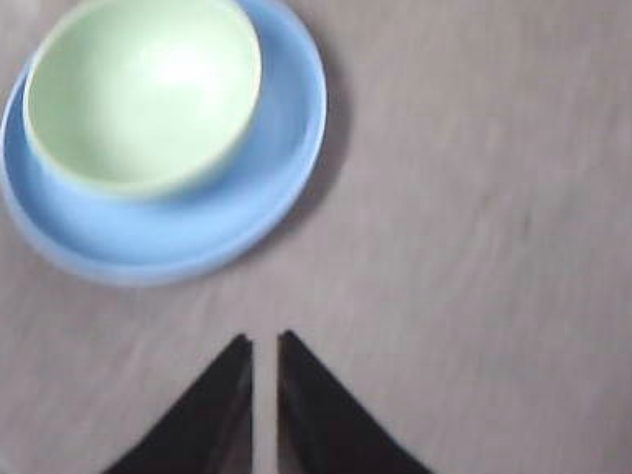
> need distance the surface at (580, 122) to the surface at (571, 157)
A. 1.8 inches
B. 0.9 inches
B
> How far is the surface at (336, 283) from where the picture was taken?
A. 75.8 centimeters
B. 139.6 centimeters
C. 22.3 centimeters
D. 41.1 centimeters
D
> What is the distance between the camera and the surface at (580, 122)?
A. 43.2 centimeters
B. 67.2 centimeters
A
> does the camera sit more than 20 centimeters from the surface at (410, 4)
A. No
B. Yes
B
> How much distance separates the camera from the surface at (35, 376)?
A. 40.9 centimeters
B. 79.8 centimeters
A
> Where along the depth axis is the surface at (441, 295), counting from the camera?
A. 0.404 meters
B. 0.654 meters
A
